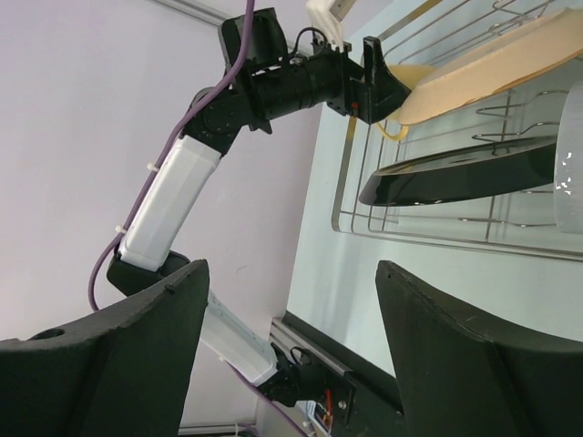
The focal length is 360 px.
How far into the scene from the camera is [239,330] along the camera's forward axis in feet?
1.813

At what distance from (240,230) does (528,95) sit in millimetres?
696

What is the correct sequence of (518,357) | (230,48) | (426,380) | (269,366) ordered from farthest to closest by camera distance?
(269,366) → (230,48) → (426,380) → (518,357)

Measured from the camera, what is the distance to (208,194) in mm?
908

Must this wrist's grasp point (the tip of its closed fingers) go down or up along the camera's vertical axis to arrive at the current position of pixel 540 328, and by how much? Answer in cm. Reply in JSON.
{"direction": "down", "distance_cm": 9.2}

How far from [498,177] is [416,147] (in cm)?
33.2

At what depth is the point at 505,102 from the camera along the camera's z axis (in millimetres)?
438

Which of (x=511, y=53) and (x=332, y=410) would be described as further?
(x=332, y=410)

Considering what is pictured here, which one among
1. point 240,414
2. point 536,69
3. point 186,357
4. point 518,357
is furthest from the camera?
point 240,414

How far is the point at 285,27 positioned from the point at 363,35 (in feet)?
0.697

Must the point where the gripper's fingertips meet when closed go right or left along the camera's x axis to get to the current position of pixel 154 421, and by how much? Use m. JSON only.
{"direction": "left", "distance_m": 0.036}

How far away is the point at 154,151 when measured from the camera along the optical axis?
0.854 m

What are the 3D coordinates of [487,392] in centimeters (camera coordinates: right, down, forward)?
(3.5, 3.1, 6.4)

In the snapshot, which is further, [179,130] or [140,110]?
[140,110]

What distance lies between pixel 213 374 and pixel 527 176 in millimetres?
876

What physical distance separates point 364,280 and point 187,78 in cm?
65.2

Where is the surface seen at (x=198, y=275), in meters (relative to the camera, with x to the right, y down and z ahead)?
(-0.036, 0.020, 0.131)

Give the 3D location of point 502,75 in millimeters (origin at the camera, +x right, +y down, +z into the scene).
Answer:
(159, -112, 272)

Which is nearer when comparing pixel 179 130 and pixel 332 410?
pixel 179 130

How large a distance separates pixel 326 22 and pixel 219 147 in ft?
0.622

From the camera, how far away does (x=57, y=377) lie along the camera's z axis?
0.056m

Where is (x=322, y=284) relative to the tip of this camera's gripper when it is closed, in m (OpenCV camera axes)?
(0.060, 0.122, 0.626)

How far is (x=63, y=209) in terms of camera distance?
78.1cm

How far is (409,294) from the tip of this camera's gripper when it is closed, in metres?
0.055

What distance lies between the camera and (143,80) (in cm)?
84.1

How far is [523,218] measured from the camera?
1.289 feet

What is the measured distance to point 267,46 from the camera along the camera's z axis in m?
0.397
